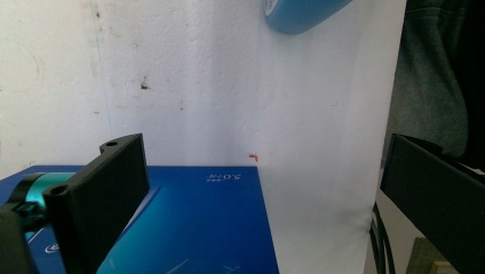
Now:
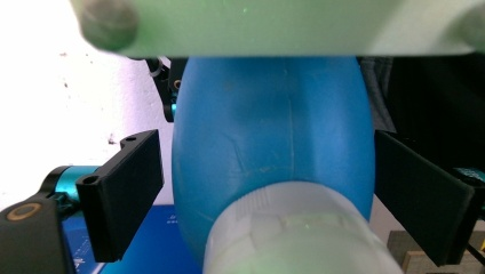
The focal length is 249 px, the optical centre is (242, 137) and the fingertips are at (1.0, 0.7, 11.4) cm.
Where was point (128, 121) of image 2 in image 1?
[165, 61]
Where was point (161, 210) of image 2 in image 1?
[198, 170]
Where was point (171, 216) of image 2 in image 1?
[210, 175]
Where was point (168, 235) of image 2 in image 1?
[207, 194]
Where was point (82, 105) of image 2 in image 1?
[114, 40]
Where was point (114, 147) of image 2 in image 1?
[147, 93]
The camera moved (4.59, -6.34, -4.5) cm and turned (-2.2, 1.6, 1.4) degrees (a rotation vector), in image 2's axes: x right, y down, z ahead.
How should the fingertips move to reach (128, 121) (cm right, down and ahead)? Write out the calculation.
Same point in image 1: (165, 61)
Lens distortion: small
Without the rotation = (165, 61) rotated by (2.2, -1.6, -1.4) degrees = (154, 52)
Shift in y = 52 - 121 = -69 px
Pixels from centre = 52 - 137 = -85 px
Depth = (focal length × move down - pixels from centre × move ahead) / shift = (249 × (-6.34) - (-85) × (-4.5)) / (-69) = (-1578.66 - 382.5) / (-69) = -1961.16 / (-69) = 28.4 cm
Right of the camera = (x - centre x) × depth / focal length = (128 - 242) × 28.4 / 249 = -13.0 cm
Down from the camera = (y - centre y) × depth / focal length = (121 - 137) × 28.4 / 249 = -1.8 cm
Offset = (right, down, depth) - fingertips = (-13.0, -1.8, 28.4) - (1.0, 0.7, 11.4) = (-14.0, -2.5, 17.0) cm
Between the fingers? no
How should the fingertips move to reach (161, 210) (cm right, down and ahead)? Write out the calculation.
Same point in image 1: (198, 170)
Lens distortion: small
Without the rotation = (198, 170) rotated by (2.2, -1.6, -1.4) degrees = (192, 162)
Shift in y = 162 - 210 = -48 px
Pixels from centre = 162 - 137 = 25 px
Depth = (focal length × move down - pixels from centre × move ahead) / shift = (249 × (-6.34) - 25 × (-4.5)) / (-48) = (-1578.66 - (-112.5)) / (-48) = -1466.16 / (-48) = 30.5 cm
Right of the camera = (x - centre x) × depth / focal length = (161 - 242) × 30.5 / 249 = -9.9 cm
Down from the camera = (y - centre y) × depth / focal length = (210 - 137) × 30.5 / 249 = 8.9 cm
Offset = (right, down, depth) - fingertips = (-9.9, 8.9, 30.5) - (1.0, 0.7, 11.4) = (-10.9, 8.2, 19.1) cm
Between the fingers? no
